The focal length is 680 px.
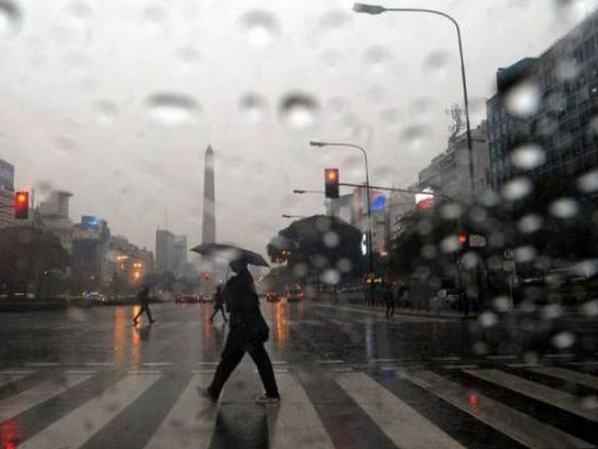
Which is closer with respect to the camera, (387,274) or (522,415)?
(522,415)

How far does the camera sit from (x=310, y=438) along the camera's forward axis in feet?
19.9

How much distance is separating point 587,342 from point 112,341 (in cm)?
1131

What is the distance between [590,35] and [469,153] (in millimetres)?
37879

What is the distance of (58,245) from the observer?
237 ft

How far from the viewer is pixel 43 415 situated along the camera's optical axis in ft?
23.1

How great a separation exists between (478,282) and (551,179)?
2080 cm

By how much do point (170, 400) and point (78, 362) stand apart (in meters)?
4.74

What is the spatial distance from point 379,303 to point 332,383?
52.5 m

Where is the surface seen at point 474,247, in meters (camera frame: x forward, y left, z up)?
(32.36, -8.11, -1.08)

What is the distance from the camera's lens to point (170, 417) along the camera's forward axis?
7.02 metres

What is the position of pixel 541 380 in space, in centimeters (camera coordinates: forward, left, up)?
(963, -331, -213)

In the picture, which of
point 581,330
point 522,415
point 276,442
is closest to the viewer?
point 276,442

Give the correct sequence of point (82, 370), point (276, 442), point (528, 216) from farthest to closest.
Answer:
1. point (528, 216)
2. point (82, 370)
3. point (276, 442)

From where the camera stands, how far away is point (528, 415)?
7067 millimetres

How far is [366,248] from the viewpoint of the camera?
69460 mm

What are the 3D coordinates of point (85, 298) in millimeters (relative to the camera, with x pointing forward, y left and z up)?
(63522, 20107, -6940)

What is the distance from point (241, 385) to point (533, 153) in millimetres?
58985

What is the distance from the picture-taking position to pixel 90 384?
934cm

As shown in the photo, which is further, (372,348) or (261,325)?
(372,348)

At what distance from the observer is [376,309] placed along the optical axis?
4814 centimetres

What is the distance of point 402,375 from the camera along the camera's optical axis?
34.1 feet

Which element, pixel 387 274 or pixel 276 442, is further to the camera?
pixel 387 274
